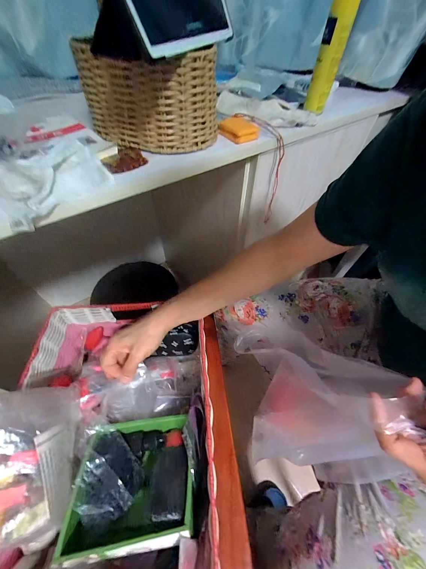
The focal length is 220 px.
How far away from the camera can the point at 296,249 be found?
32.0 cm

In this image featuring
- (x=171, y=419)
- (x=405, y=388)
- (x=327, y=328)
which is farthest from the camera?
(x=327, y=328)

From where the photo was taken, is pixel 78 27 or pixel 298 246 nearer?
pixel 298 246

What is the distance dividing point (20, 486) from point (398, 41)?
1.089 metres

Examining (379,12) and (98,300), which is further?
(98,300)

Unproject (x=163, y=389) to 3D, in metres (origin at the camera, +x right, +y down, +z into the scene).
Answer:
(-0.085, 0.178, 0.373)

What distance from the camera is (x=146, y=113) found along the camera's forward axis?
302 mm

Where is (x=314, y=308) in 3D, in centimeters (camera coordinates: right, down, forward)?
(20.8, 4.8, 44.8)

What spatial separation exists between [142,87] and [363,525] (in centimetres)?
61.7

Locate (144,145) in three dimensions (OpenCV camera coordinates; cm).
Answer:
(-10.5, -21.4, 33.7)

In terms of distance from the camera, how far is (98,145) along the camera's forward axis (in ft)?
1.111

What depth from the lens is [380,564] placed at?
0.251m

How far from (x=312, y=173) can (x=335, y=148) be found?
83 millimetres

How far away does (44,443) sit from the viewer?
24.5 cm

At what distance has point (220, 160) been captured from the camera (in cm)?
35.6

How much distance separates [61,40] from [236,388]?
1.120 metres

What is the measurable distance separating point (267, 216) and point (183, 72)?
1.085 feet

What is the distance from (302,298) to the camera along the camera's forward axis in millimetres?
464

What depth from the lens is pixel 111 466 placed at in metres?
0.287

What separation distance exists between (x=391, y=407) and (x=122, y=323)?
0.397 meters

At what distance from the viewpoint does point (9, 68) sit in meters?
0.515

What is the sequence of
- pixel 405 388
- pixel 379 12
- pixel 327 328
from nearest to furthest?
1. pixel 405 388
2. pixel 327 328
3. pixel 379 12
